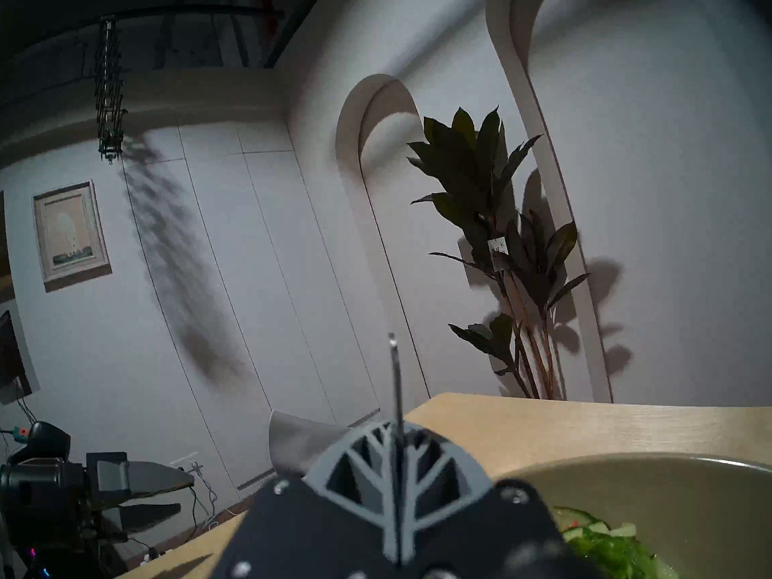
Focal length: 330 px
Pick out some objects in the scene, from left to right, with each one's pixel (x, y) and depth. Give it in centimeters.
gray chair: [295, 443], 214.7 cm
green potted plant: [525, 265], 129.0 cm

